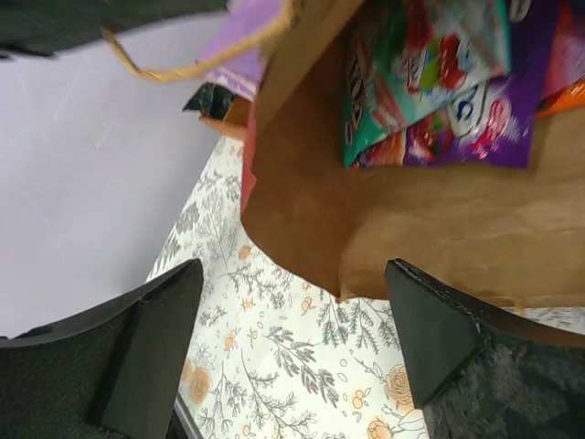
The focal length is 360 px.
- To get to the purple packet at (x=239, y=75), which way along the depth axis does the orange packet at (x=569, y=98) move, closer to the camera or farther from it?
A. farther B. closer
- A
- If the robot picked up the purple packet at (x=239, y=75), would it need to carry it left or right to reach the orange packet at (x=569, y=98)?
A. right B. left
- A
